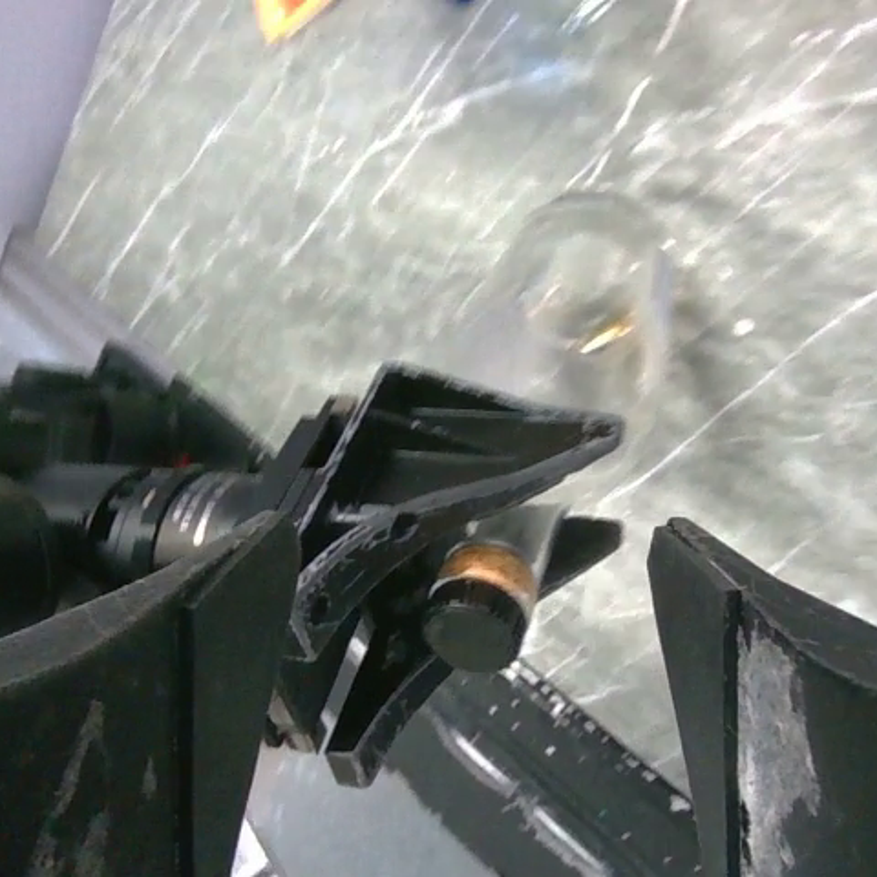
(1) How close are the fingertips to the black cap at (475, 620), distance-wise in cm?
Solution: 7.1 cm
